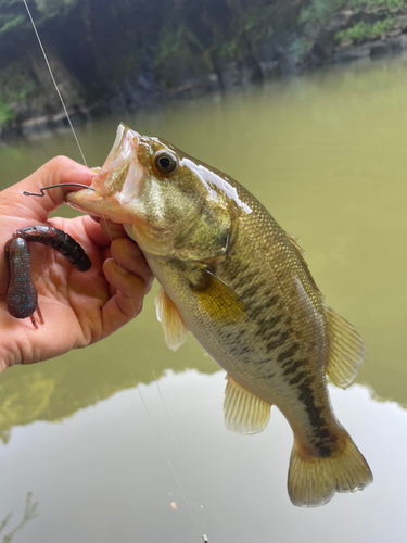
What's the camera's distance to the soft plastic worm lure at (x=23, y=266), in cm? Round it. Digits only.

25

